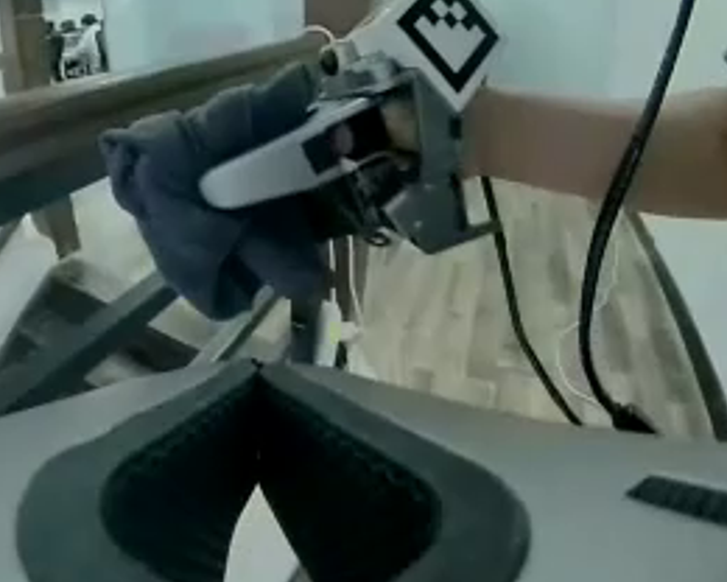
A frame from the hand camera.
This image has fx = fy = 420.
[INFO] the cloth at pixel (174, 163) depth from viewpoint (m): 0.19
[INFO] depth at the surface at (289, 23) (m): 2.27
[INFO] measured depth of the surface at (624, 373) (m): 1.45
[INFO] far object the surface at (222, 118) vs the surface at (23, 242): surface at (23, 242)
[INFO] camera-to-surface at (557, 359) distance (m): 1.49
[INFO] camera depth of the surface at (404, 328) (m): 1.55
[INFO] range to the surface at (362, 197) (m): 0.25
